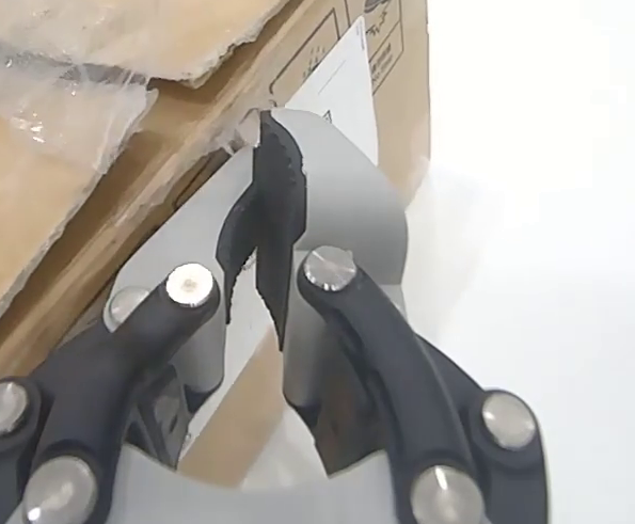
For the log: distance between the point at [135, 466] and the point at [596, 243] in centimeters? around 24.1 cm
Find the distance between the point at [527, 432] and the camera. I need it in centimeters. around 7.5 cm
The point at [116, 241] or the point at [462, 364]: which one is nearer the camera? the point at [116, 241]
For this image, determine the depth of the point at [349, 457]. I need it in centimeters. around 8.8 cm
